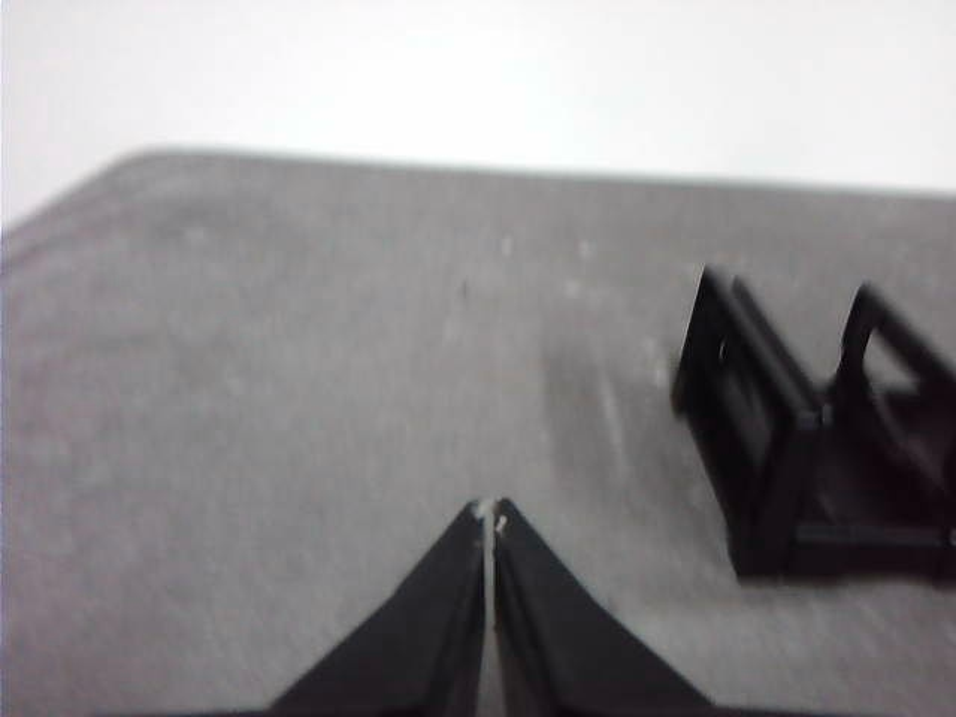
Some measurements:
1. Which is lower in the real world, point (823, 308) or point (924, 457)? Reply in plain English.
It's point (823, 308).
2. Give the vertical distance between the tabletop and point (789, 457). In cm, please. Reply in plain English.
Its height is 6.0 centimetres.
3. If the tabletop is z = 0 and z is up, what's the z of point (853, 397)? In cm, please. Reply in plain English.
It's 1.8 centimetres up.
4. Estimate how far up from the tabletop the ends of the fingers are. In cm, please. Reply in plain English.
The tips are 11.9 centimetres up.
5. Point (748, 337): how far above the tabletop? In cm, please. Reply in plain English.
It's 7.7 centimetres up.
